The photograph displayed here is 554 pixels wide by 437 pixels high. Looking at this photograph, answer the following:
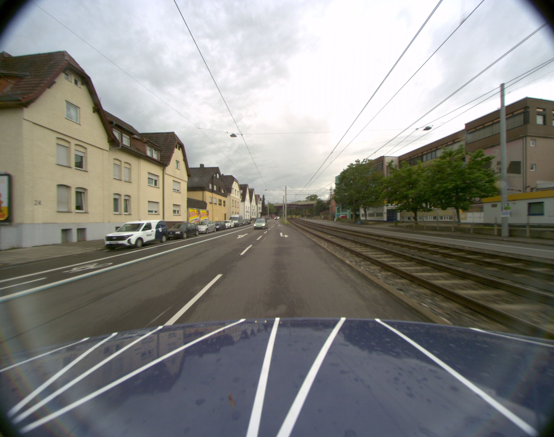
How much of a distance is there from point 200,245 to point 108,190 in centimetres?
1092

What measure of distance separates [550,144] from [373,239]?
31.6 m

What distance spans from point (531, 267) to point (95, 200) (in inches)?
984

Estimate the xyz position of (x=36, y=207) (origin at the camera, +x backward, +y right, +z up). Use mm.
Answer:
(-11839, -14696, 784)

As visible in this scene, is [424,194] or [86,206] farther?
[424,194]

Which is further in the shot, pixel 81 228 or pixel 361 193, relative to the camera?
pixel 361 193

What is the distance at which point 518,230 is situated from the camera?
58.5 ft

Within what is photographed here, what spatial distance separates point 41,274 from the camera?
22.9ft

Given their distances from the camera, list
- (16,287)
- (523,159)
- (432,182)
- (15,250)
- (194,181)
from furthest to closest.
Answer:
1. (194,181)
2. (523,159)
3. (432,182)
4. (15,250)
5. (16,287)

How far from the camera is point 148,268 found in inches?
289

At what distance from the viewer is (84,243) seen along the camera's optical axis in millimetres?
14127

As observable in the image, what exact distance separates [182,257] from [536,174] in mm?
42000

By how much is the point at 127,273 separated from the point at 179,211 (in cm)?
2294

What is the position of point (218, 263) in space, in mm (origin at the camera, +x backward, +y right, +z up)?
(-7719, -2381, -1691)

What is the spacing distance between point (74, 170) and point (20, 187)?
10.5 ft

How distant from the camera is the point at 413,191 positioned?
2539 cm

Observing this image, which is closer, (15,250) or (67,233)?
(15,250)

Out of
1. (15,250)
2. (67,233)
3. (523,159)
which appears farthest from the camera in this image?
(523,159)

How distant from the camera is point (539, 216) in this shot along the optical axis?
726 inches

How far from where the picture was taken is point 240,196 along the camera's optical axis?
60.8 meters

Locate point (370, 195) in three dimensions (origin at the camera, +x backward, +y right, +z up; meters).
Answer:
(-42.82, 20.26, 5.48)

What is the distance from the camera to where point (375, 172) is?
4991 cm

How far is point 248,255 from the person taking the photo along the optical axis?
29.6 feet
